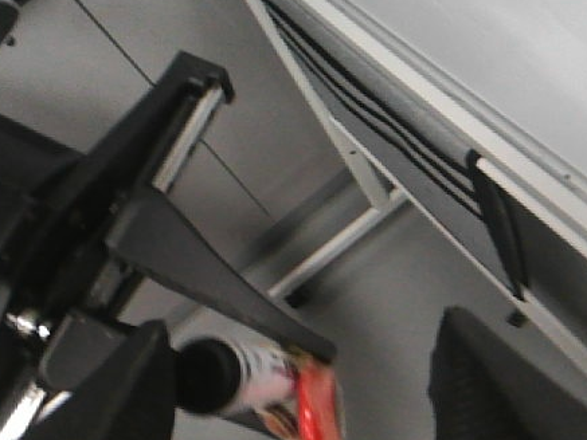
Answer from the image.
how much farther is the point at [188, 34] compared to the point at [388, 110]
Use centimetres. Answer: 35.0 cm.
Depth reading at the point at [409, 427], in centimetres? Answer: 120.2 cm.
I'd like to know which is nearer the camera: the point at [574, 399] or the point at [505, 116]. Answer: The point at [574, 399].
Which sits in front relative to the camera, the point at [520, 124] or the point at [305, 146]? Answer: The point at [520, 124].
